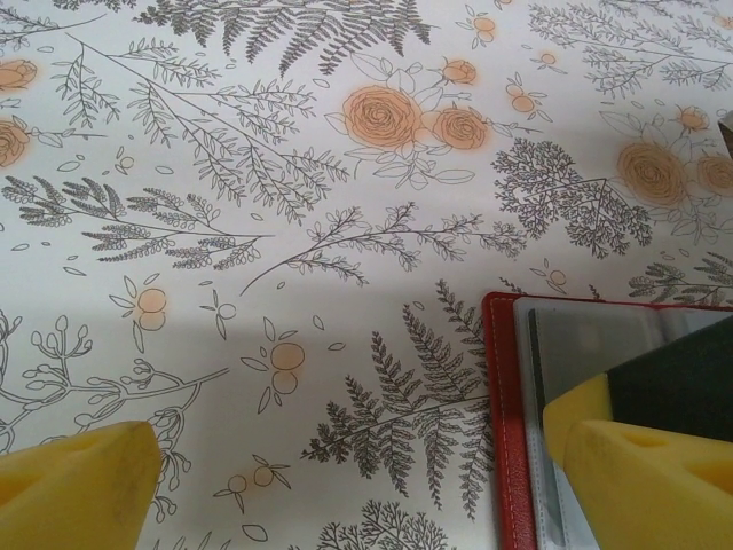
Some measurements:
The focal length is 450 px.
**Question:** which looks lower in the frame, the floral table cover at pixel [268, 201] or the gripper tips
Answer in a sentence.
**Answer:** The gripper tips are lower in the frame.

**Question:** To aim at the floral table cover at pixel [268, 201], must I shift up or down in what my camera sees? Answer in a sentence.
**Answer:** To be aimed dead at the floral table cover at pixel [268, 201], I should move in my camera view up.

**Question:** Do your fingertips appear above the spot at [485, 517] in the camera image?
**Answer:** Yes.

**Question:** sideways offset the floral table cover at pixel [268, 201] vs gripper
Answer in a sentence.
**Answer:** The left/right displacement of the floral table cover at pixel [268, 201] relative to the tool tip is 4.8 cm left.

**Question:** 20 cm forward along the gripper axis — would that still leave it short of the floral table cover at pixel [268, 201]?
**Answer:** No

